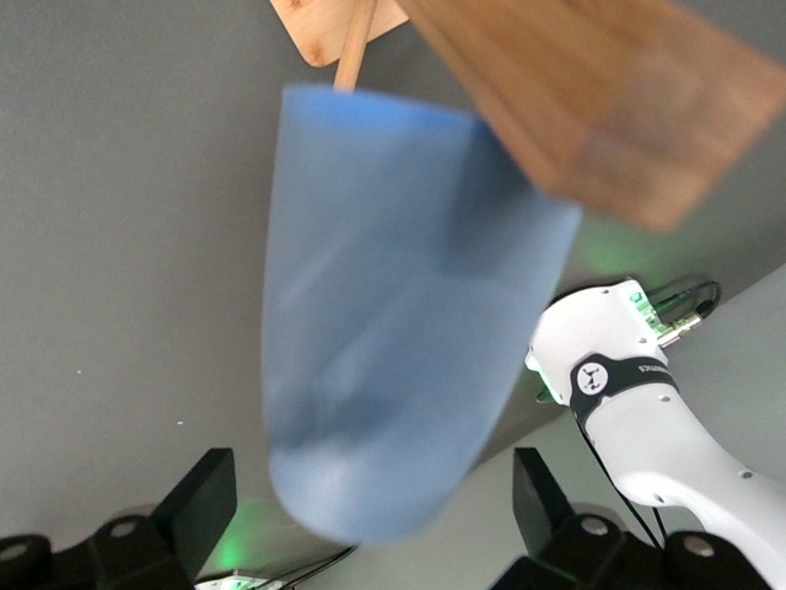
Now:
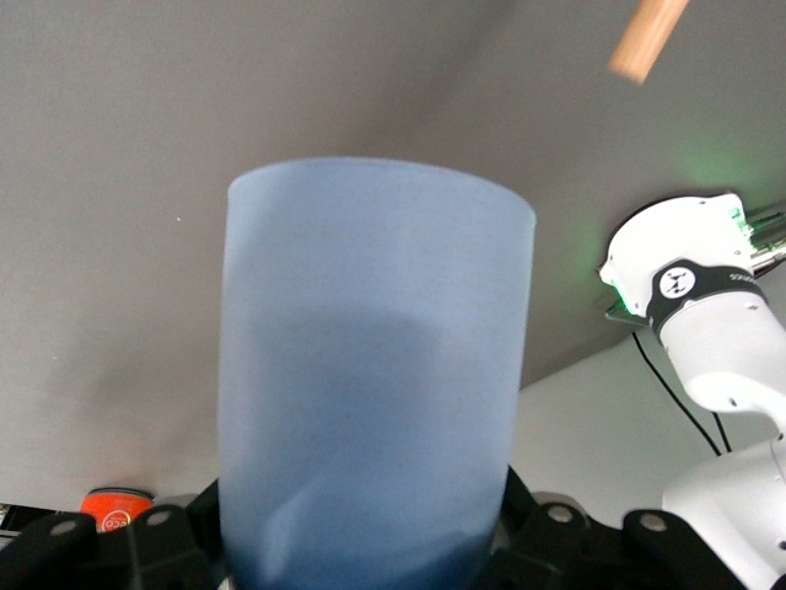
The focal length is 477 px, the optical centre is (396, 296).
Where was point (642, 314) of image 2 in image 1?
[567, 405]
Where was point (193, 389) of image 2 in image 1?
hidden
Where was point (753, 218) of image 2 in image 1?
[655, 297]
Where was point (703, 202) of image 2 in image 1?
[606, 291]
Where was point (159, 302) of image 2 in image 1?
[71, 448]
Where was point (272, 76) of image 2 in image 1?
[159, 231]
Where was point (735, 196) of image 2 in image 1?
[634, 281]
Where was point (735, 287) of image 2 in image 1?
[645, 379]
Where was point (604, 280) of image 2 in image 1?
[530, 368]
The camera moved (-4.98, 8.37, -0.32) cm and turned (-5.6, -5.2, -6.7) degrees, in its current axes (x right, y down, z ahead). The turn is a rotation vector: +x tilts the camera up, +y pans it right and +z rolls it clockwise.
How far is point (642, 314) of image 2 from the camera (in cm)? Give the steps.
Match in image 1: (567, 405)
Lens distortion: small
Corrected for the turn = (567, 405) rotated by (5.6, 5.2, 6.7) degrees = (602, 382)
Parallax in y = 382 - 314 = 68 px
Pixels from centre = 382 - 296 = 86 px
Depth = (focal length * move down - pixels from centre * move ahead) / parallax = (477 * 8.37 - 86 * (-0.32)) / 68 = (3992.49 - (-27.52)) / 68 = 4020.01 / 68 = 59.1 cm
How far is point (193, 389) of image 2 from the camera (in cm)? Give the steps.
Match in image 1: hidden, so can't triangulate
Depth by eye: about 89.8 cm
